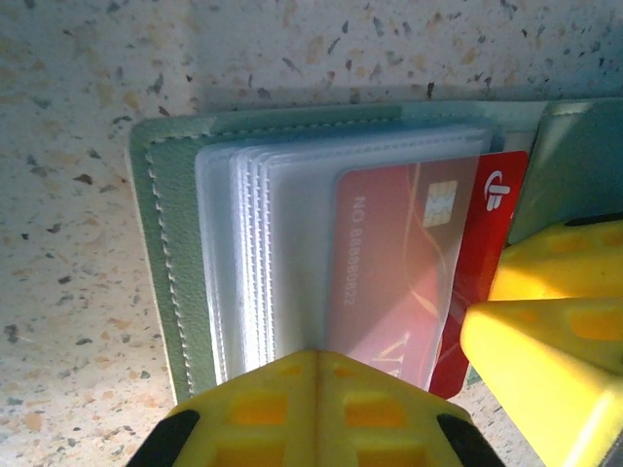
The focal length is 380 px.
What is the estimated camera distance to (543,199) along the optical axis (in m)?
0.11

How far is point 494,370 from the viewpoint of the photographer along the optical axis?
0.317 feet

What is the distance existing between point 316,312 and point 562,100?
0.09m

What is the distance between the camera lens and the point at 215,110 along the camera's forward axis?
0.07 meters

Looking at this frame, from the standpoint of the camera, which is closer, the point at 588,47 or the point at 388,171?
the point at 388,171

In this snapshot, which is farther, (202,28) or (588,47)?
(588,47)

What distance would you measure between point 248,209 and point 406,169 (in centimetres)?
3.3

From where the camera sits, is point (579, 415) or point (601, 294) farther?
point (601, 294)

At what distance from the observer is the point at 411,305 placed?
9.6 cm

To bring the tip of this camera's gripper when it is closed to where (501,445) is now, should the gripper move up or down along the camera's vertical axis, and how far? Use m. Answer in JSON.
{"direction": "down", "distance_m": 0.076}

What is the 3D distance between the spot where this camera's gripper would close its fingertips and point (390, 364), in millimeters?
23

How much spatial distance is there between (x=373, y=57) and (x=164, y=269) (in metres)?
0.06

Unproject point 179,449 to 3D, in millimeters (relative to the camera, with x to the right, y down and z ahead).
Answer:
(-19, 31, 54)

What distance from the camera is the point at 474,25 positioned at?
0.284ft

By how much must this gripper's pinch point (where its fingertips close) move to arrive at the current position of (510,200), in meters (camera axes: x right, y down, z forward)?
(0.049, -0.042, 0.003)

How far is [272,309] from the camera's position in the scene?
82 mm

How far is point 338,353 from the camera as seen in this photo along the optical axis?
87 millimetres

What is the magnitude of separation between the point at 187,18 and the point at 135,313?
0.06 m

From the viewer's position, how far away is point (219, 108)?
0.238 feet

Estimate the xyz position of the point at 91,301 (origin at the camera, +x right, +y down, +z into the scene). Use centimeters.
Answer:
(-4.6, 1.4, 7.9)

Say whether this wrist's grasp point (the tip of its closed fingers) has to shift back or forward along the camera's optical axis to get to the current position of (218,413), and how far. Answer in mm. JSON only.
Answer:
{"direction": "back", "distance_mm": 30}

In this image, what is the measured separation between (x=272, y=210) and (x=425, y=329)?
5.9 centimetres

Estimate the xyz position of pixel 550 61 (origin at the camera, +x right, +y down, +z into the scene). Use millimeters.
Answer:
(64, -46, 100)

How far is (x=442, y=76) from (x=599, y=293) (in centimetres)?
7.1

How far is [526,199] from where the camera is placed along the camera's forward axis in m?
0.11
